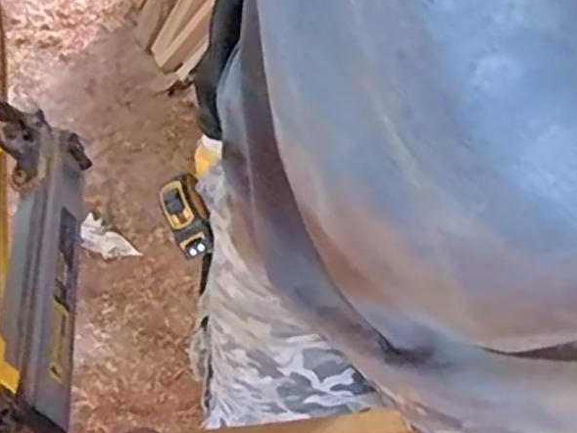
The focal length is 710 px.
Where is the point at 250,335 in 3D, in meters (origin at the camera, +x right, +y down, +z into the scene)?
(-0.031, 0.095, 0.563)

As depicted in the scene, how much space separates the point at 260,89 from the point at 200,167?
1.08 metres

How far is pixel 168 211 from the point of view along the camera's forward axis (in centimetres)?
55.8

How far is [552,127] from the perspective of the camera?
241 millimetres

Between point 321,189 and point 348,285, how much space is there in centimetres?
8.3

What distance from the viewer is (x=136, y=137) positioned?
1.88 m

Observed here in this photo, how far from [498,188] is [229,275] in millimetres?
316

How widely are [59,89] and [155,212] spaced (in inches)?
24.97

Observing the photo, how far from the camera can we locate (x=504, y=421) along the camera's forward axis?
0.44 meters

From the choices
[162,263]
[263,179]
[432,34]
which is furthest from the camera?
[162,263]

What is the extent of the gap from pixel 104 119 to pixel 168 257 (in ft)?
1.83

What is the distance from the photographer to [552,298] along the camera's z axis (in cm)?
31.7

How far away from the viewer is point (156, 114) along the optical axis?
194.9cm

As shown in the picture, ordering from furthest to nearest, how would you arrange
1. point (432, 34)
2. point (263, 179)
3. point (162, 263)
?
point (162, 263) > point (263, 179) > point (432, 34)

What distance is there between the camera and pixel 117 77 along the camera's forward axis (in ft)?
7.01

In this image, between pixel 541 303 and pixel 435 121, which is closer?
pixel 435 121

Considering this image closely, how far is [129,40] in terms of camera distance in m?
2.26

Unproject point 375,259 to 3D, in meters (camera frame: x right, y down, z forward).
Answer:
(0.043, 0.023, 0.386)

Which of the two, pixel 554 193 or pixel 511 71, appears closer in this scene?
pixel 511 71

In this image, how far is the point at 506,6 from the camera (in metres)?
0.22

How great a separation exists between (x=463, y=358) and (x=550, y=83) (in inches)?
9.62

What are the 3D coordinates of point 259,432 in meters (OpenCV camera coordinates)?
(-0.013, 0.094, 0.306)

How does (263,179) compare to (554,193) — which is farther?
(263,179)
